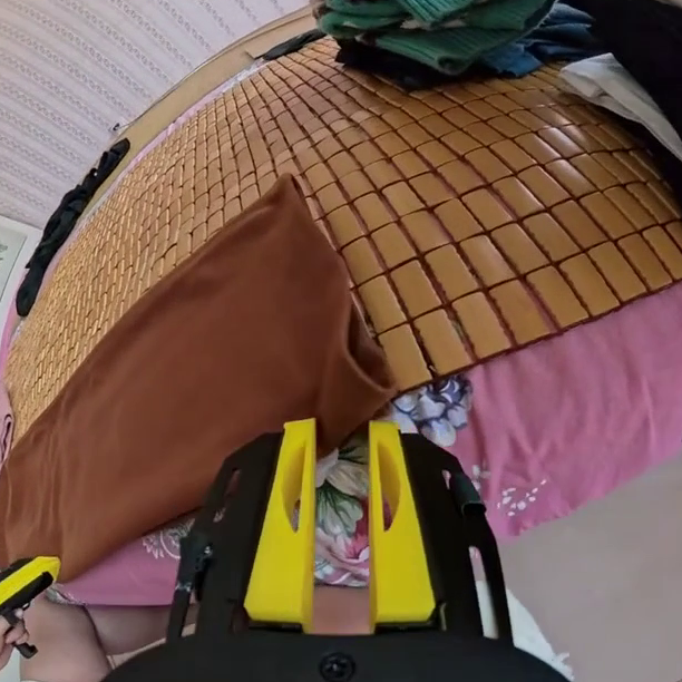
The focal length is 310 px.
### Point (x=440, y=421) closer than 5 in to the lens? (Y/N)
N

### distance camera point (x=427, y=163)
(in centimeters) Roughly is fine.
Approx. 27 cm

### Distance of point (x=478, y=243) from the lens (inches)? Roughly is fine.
Approx. 8 in

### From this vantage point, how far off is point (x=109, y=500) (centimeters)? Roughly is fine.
Approx. 26 cm

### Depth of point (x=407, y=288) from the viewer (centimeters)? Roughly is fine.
Approx. 22 cm

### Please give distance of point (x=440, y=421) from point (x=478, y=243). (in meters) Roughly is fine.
Approx. 0.13 m

